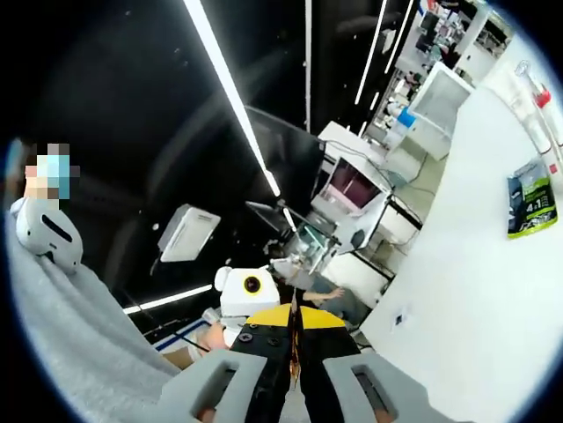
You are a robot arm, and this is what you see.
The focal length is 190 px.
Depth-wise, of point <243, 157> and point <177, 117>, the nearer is point <177, 117>.
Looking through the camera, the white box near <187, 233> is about 2.3 meters away.
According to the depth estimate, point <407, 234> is 1.8 meters from the camera.
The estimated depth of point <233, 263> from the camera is 4.6 meters.
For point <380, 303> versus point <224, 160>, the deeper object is point <224, 160>.
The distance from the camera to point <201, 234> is 2.6 meters.
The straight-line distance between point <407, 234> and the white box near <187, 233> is 2.8 meters.
